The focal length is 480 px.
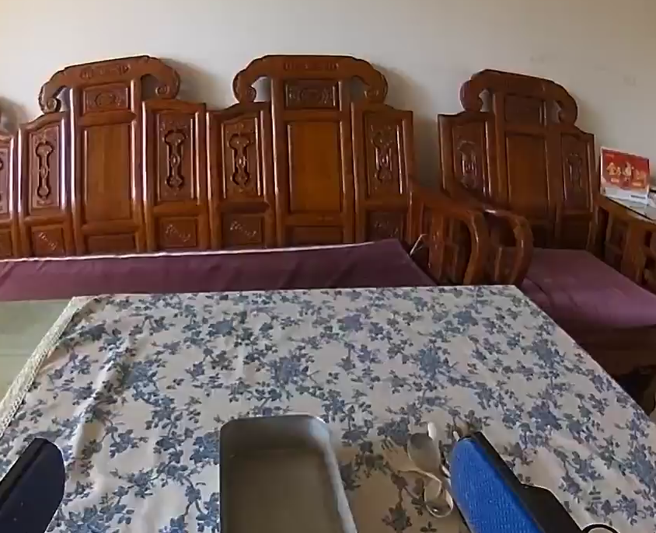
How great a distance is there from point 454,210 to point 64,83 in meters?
1.351

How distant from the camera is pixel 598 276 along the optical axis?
4.651 feet

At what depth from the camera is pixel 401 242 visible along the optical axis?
1653 millimetres

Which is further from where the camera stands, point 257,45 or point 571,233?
point 571,233

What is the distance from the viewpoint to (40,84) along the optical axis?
1426mm

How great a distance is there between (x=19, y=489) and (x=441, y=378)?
689 millimetres

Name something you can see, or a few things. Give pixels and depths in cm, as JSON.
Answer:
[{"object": "blue-flowered tablecloth", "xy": [258, 367], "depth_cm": 71.7}, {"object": "empty grey metal box", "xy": [288, 506], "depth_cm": 46.2}, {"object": "carved wooden sofa", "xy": [180, 181], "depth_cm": 153.6}]

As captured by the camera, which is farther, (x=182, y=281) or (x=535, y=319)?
(x=182, y=281)

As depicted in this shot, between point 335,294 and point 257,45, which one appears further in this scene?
point 257,45

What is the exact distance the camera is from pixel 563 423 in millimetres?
607

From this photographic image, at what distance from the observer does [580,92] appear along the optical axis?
169.6 cm

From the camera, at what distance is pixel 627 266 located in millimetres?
1510

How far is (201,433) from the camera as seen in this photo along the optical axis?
565 mm

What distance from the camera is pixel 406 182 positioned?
64.57 inches

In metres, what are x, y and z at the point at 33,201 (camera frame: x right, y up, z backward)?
(-1.040, 0.254, -1.465)

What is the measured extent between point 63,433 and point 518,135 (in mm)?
1720

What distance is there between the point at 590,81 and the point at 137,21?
1771 millimetres

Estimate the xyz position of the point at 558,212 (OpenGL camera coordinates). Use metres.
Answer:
(0.910, 0.223, -1.721)
